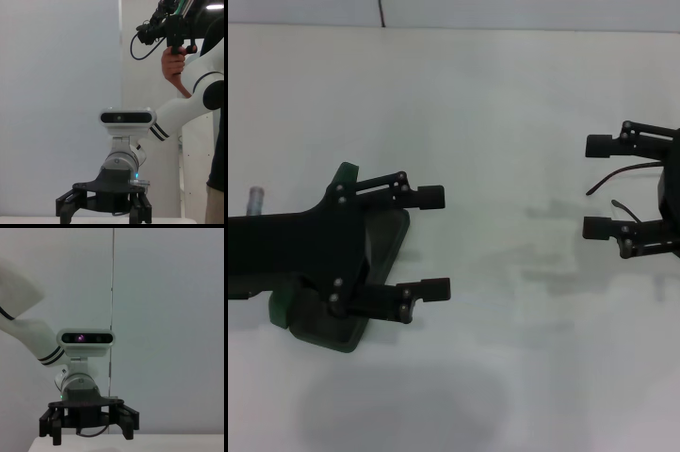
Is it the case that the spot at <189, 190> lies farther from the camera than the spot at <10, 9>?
Yep.
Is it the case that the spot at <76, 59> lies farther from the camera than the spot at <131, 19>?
Nope.
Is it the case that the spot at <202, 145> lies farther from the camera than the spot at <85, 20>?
Yep.
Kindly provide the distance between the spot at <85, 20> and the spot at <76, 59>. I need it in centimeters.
11.5cm.
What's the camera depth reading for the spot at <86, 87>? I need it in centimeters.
82.8cm.
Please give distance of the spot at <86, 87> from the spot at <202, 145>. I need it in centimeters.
117.1cm.
